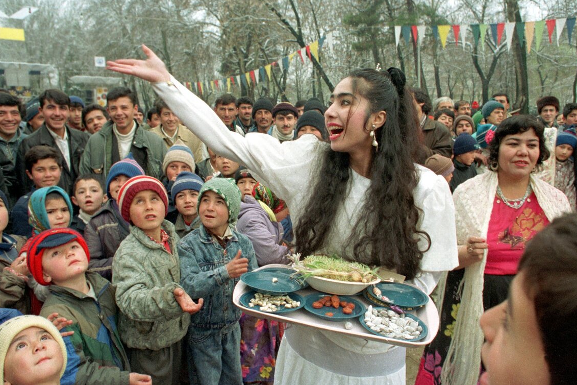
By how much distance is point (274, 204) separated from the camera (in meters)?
3.85

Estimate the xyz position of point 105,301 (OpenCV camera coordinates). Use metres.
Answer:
(-1.07, 0.63, 2.39)

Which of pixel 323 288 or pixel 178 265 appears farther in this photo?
pixel 178 265

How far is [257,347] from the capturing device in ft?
10.3

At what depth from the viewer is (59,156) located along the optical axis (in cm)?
375

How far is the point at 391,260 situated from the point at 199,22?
25.3 meters

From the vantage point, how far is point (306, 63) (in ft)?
67.2

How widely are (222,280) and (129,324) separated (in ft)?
2.22

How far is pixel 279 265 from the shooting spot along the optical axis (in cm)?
187

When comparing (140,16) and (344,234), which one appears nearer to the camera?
(344,234)

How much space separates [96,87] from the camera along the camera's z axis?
27891 mm

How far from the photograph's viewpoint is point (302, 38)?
18.0 m

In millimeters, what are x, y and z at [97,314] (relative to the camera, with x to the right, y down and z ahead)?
(-1069, 681, 2280)

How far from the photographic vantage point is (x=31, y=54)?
32.2 meters

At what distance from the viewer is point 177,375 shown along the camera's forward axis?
105 inches

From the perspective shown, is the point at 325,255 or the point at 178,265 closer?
the point at 325,255

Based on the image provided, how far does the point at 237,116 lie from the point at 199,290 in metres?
6.09

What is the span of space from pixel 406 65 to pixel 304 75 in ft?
20.3

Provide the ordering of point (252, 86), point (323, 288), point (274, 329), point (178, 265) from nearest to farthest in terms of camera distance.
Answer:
point (323, 288)
point (178, 265)
point (274, 329)
point (252, 86)

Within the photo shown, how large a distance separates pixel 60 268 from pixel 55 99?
3.04 meters

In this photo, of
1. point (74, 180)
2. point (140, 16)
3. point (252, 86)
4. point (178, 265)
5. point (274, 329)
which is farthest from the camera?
point (140, 16)

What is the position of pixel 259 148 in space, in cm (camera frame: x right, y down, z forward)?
(-13, -20, 181)

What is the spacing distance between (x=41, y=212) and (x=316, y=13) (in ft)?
69.6
